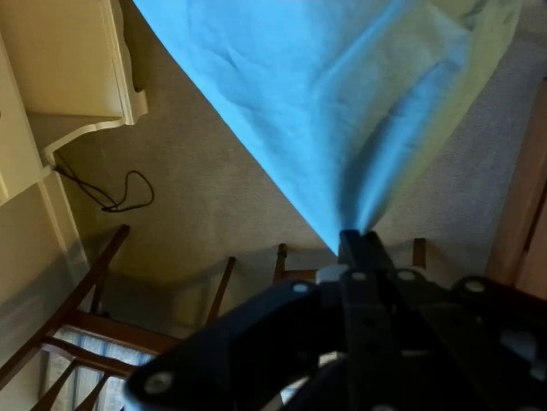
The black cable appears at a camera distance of 139.7 cm.
